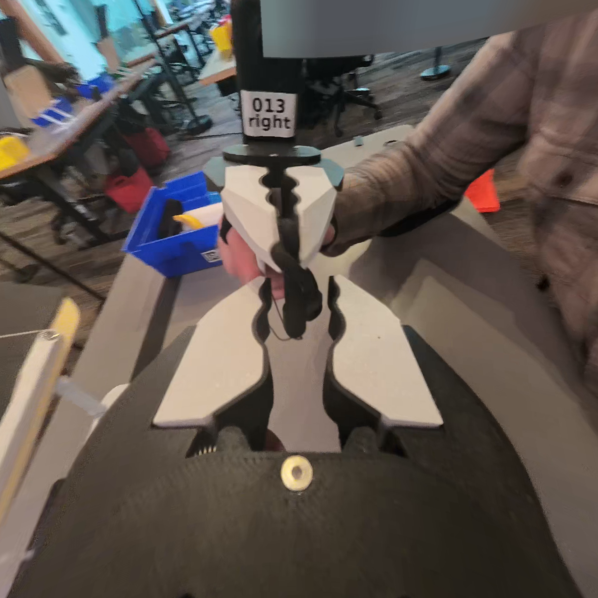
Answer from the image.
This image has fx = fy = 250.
### does the blue plastic bin at (171, 246) sit closer to the lens than the point at (84, 248) does
Yes or no?
Yes

### depth of the point at (131, 173)
229.5 centimeters

### Depth to the point at (439, 379), please.
7.2 centimeters

### What depth would a depth sensor at the camera report for the point at (30, 101)?
174.2 centimeters

### how far between the point at (439, 379) and the blue plastic bin at (171, 246)
48.4 centimeters

### Would you say the point at (535, 130) is behind the point at (416, 64), depth-wise, from the camera's view? Yes or no?
No

